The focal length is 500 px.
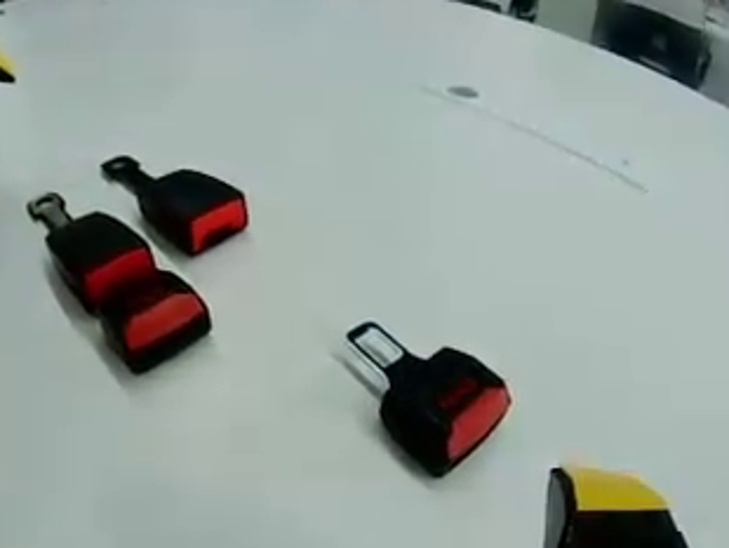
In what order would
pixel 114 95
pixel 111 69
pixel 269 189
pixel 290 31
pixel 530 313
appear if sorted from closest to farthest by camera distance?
1. pixel 530 313
2. pixel 269 189
3. pixel 114 95
4. pixel 111 69
5. pixel 290 31

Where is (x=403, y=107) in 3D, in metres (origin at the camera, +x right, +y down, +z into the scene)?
(0.053, -0.200, 0.587)

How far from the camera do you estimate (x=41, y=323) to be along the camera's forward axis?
25.9 cm

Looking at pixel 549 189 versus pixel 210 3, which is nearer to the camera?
pixel 549 189

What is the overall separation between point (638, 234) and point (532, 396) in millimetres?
254

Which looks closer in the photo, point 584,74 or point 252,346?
point 252,346

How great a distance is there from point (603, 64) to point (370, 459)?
109.6 centimetres

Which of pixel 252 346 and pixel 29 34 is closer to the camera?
pixel 252 346

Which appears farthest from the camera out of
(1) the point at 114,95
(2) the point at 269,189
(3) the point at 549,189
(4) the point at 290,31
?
(4) the point at 290,31

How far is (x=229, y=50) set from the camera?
69.5 cm

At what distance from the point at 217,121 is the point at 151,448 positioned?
379mm

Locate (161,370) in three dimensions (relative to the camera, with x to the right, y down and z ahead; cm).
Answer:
(-10.8, 5.3, 25.0)

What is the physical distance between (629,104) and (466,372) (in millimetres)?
769

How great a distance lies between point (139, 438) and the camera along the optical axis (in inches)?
8.51

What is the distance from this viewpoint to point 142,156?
16.81 inches

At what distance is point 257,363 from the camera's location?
0.265m

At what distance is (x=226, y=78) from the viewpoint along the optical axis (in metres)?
0.600

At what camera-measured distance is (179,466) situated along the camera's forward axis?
8.23 inches

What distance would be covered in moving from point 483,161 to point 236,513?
16.09 inches

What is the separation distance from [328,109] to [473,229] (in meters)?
0.251

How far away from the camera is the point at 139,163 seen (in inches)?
16.44

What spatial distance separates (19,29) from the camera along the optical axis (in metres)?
0.868

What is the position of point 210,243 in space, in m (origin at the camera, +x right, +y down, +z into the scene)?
(-0.104, -0.021, 0.327)
